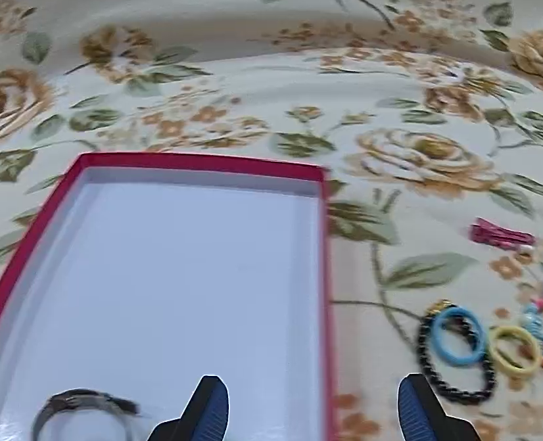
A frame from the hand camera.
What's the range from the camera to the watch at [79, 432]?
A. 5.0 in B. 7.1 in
B

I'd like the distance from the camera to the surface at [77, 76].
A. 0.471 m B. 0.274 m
A

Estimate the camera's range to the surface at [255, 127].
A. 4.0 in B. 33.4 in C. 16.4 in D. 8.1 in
C

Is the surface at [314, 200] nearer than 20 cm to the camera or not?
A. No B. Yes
A

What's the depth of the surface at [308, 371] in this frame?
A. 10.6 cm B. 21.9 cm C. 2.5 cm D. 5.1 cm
B

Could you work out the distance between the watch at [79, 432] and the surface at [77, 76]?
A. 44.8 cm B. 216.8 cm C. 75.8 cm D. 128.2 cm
A

